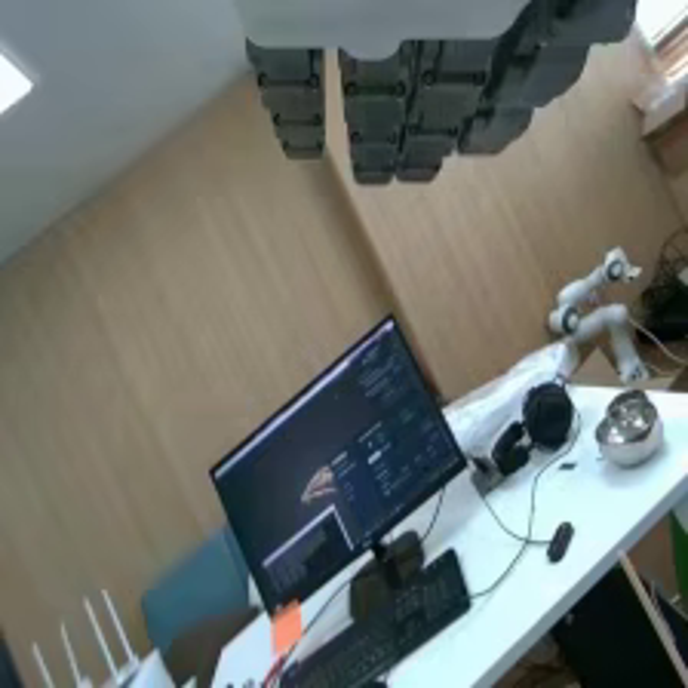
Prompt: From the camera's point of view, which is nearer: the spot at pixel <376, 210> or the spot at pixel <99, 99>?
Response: the spot at pixel <99, 99>

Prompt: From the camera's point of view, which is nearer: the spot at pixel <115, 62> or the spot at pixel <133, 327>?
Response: the spot at pixel <115, 62>

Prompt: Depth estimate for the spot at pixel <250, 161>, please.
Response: 2.63 meters

